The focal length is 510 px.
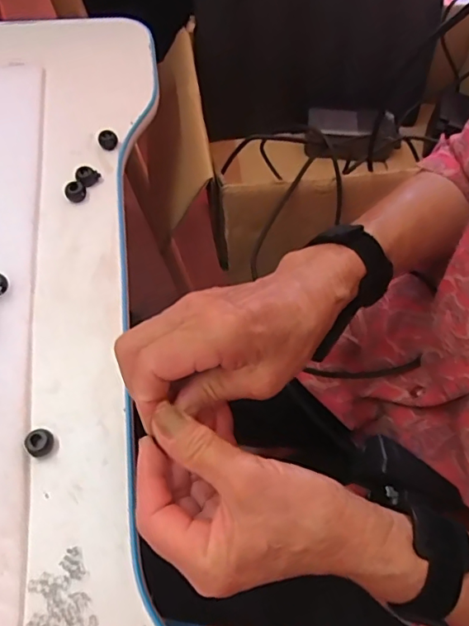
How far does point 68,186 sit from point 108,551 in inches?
11.64

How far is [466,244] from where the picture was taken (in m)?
0.326

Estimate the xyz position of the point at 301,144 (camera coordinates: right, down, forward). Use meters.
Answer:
(0.105, -0.262, 0.775)

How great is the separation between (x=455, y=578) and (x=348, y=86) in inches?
25.36

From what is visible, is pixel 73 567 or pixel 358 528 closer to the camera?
pixel 358 528

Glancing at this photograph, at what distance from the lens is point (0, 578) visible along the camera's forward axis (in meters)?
0.315

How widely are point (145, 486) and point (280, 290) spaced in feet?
0.428

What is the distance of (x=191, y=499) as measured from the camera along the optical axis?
302 millimetres

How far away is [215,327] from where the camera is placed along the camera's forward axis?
0.266 meters

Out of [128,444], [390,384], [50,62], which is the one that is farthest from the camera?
[50,62]

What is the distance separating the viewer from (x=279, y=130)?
2.470 ft

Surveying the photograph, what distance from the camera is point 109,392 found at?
0.374 m

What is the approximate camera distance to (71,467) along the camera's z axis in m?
0.347

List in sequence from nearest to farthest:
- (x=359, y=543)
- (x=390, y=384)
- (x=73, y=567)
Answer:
(x=359, y=543) → (x=73, y=567) → (x=390, y=384)

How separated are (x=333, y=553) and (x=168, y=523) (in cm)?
8.5

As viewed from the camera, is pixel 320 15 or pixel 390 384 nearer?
pixel 390 384

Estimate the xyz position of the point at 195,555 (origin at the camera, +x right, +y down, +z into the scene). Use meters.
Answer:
(-0.019, 0.118, 0.253)

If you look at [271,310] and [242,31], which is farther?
[242,31]

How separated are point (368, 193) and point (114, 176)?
262mm

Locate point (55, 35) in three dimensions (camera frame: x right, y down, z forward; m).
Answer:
(-0.199, -0.309, 0.571)

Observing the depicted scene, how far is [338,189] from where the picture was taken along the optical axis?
527mm

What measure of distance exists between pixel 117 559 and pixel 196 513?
0.069 m

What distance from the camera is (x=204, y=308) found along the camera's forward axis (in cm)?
27.5
